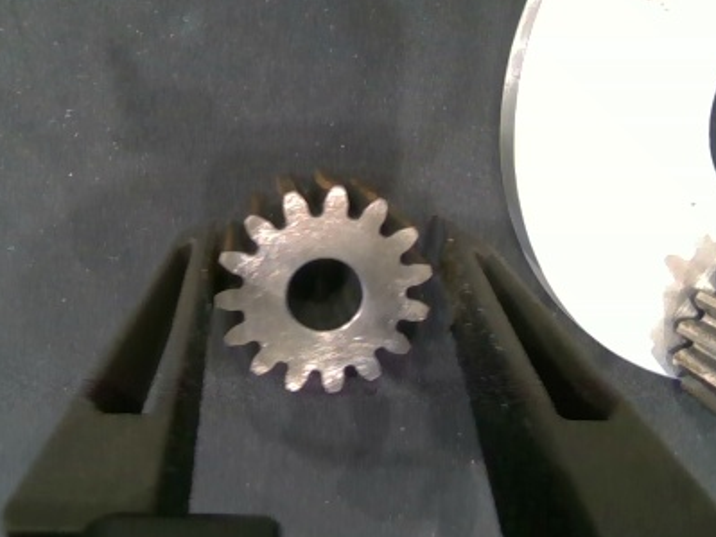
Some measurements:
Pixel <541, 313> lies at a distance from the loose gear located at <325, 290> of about 5 centimetres.
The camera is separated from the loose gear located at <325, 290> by 13 centimetres.
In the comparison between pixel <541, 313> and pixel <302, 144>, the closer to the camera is pixel <541, 313>.
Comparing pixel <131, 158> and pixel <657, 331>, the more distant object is pixel <657, 331>.
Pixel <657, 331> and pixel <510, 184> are 6 centimetres apart.
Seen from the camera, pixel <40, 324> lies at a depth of 13 centimetres.
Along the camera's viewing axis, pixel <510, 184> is 14 centimetres out.
